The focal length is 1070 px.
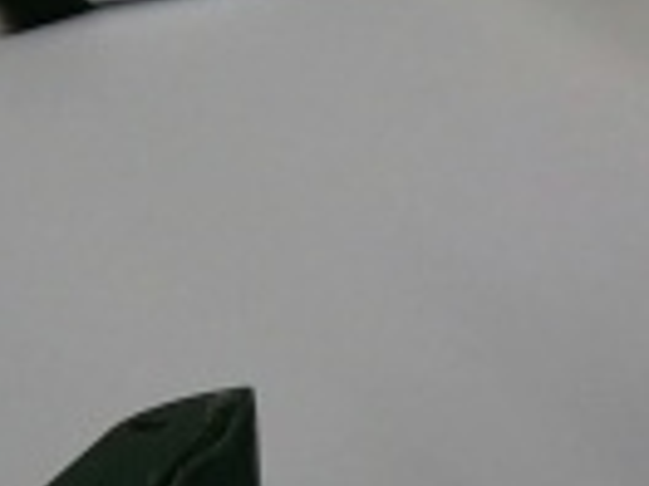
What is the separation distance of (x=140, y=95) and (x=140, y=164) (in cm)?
2.8

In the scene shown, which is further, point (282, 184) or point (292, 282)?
point (282, 184)

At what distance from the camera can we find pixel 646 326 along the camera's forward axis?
7.62 inches

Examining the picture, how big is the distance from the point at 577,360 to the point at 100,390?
91 millimetres

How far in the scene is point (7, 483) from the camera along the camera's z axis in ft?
0.672

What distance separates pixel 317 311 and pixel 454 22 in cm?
10.0

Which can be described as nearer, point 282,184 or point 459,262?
point 459,262

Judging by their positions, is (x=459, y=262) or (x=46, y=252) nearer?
(x=459, y=262)

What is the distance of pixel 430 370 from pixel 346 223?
4.7cm

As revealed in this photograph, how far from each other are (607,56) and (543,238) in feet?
0.207

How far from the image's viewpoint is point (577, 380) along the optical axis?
0.188 meters

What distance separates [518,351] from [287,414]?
0.044 m

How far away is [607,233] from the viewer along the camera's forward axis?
213 mm

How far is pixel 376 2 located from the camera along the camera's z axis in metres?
0.293

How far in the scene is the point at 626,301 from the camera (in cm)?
19.9

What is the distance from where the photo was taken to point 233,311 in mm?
222

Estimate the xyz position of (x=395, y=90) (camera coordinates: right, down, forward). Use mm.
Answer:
(18, -36, 264)

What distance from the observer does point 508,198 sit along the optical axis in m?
0.228

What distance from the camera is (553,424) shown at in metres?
0.183

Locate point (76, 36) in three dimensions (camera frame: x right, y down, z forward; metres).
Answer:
(-0.063, -0.054, 0.313)

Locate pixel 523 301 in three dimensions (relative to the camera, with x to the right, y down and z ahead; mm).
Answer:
(38, 11, 205)
